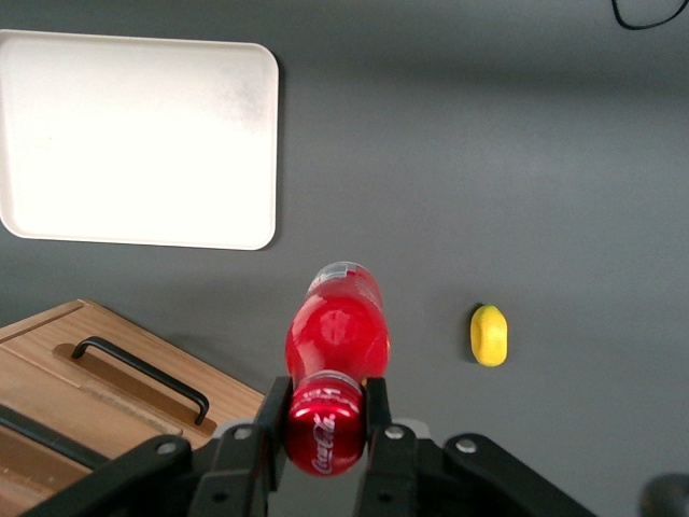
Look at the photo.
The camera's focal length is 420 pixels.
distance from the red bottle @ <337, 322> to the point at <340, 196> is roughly 40.1 cm
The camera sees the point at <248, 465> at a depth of 9.5 cm.
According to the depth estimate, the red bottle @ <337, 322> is 18.4 cm from the camera.
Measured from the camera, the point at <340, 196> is 56.8 cm away.
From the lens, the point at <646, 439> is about 63.8 cm away.
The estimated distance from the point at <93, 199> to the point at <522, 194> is 59.2 cm.
